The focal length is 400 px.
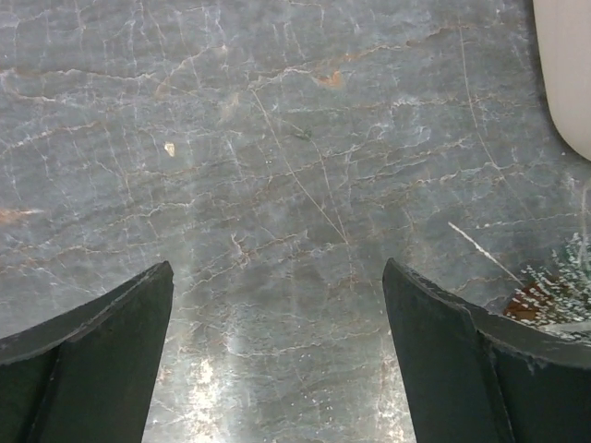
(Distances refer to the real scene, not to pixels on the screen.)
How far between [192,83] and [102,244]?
12.7cm

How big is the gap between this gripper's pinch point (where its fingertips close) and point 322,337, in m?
0.126

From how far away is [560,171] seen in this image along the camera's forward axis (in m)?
0.299

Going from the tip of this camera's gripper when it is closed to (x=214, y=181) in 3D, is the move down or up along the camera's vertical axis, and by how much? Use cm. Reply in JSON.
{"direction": "up", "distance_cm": 4.6}

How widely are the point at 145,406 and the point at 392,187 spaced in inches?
8.47

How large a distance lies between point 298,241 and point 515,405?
0.672 feet

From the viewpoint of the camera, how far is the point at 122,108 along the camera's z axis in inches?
10.78

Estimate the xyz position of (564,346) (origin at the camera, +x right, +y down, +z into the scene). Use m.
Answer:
(0.052, 0.024, 0.079)

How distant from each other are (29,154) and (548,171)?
0.367 m

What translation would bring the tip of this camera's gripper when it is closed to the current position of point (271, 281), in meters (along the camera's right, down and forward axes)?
(-0.009, 0.020, 0.113)

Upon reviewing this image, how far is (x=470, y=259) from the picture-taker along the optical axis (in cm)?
27.9

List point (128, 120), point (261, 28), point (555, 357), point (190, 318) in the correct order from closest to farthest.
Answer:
point (555, 357) < point (190, 318) < point (128, 120) < point (261, 28)

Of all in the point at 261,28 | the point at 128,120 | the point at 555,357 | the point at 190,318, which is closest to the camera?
the point at 555,357

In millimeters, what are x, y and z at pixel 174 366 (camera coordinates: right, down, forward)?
(-75, 91, 246)

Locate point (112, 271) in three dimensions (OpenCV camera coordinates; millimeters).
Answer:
(-118, 32, 253)

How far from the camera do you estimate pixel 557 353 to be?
70 millimetres

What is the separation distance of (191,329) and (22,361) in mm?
195

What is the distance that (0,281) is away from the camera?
0.802 feet

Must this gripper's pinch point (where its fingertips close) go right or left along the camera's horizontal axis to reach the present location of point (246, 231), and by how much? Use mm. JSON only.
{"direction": "left", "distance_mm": 27}

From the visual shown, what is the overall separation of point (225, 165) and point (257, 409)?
0.159 meters

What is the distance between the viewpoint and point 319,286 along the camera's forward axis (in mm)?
265

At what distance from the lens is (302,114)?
28.6 cm

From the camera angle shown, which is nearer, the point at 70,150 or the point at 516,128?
the point at 70,150

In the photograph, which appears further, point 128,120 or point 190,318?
point 128,120

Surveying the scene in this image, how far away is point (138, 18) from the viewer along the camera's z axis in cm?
28.8

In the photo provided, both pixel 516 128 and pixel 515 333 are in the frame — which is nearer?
pixel 515 333

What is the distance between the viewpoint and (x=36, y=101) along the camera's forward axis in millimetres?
269
